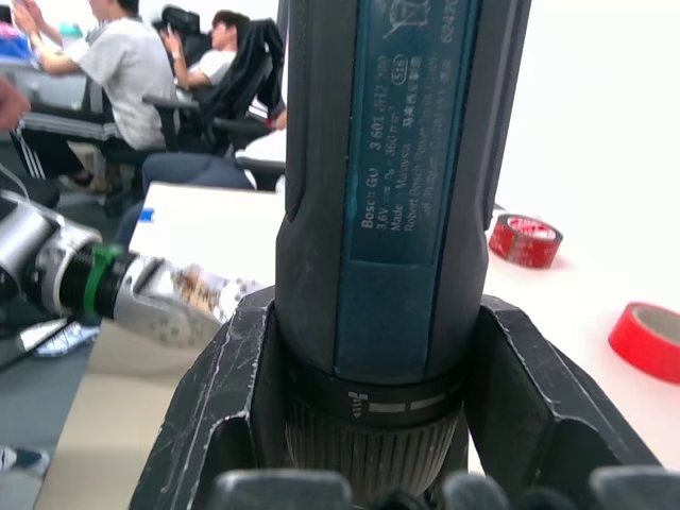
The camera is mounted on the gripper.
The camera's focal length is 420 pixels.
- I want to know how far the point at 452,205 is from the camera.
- 6.0 centimetres
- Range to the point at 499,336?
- 6.9 centimetres
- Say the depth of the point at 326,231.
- 6.3 centimetres
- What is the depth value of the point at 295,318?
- 7.0 centimetres
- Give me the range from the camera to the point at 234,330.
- 6.9 centimetres
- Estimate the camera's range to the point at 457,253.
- 6.3 centimetres
